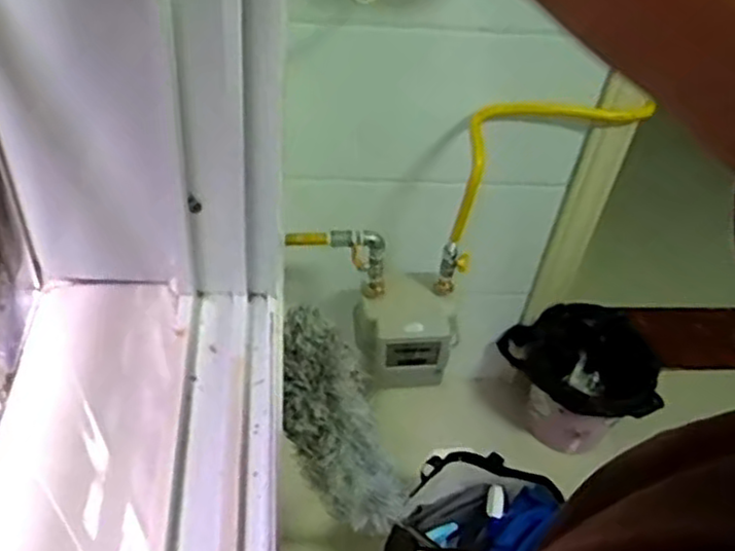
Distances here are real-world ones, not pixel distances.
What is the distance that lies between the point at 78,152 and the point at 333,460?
590 mm

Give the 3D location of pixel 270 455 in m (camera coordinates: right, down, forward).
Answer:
(-0.070, 0.130, 0.531)

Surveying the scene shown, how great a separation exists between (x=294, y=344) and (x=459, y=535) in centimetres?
57.3

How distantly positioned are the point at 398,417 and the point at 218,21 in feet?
4.333

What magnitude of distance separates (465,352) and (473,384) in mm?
103

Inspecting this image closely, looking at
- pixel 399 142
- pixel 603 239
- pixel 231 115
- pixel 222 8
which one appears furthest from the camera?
pixel 603 239

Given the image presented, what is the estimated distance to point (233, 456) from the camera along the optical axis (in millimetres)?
523

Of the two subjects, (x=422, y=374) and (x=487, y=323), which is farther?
(x=487, y=323)

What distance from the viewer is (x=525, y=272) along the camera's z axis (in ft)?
4.920

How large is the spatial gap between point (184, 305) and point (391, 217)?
0.759 metres

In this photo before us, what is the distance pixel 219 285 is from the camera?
62.7cm

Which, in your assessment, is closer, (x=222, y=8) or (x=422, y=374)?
(x=222, y=8)

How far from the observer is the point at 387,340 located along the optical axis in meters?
1.299

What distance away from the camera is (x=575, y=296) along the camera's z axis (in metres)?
1.527

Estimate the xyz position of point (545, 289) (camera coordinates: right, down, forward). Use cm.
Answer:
(36.5, 2.9, 152.2)

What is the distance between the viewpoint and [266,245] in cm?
60.8

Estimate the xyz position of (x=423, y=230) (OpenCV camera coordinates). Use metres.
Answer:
(0.102, -0.081, 1.341)

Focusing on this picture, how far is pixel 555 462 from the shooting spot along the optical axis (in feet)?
5.240

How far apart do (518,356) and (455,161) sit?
52.7 cm

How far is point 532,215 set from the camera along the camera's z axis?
140.1 cm

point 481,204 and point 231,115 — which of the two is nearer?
point 231,115

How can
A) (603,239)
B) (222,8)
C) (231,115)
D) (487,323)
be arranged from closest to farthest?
(222,8)
(231,115)
(603,239)
(487,323)

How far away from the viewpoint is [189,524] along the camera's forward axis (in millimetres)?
491
